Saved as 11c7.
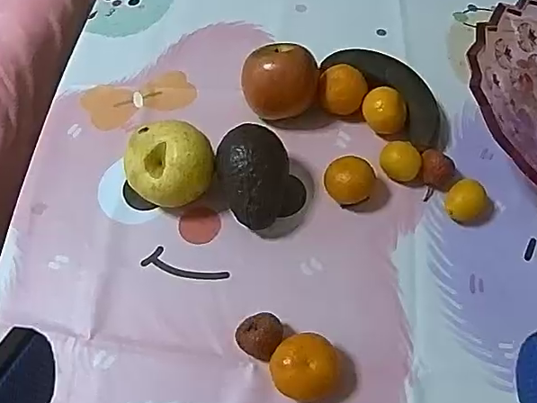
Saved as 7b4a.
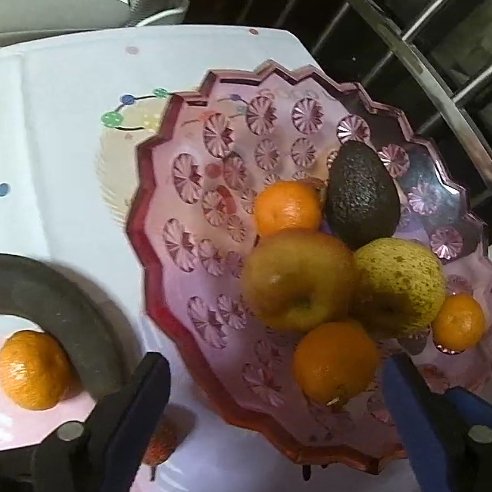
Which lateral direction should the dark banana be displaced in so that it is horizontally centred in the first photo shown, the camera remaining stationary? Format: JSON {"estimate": "left"}
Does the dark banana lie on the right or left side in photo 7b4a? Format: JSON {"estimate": "left"}
